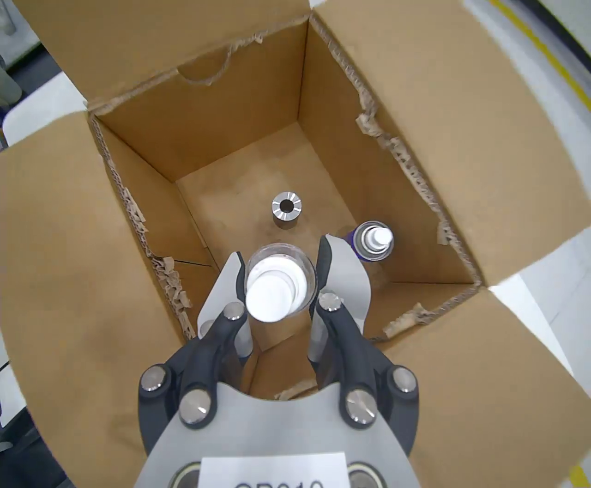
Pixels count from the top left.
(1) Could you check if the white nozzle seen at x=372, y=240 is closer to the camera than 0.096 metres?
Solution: no
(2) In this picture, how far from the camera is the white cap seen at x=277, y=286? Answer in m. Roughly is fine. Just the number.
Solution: 0.09
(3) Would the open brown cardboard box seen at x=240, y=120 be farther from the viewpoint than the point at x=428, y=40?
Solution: yes
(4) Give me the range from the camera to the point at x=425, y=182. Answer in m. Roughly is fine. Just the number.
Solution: 0.19
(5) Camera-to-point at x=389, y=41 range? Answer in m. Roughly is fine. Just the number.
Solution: 0.19
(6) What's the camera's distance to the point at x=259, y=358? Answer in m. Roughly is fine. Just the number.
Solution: 0.29
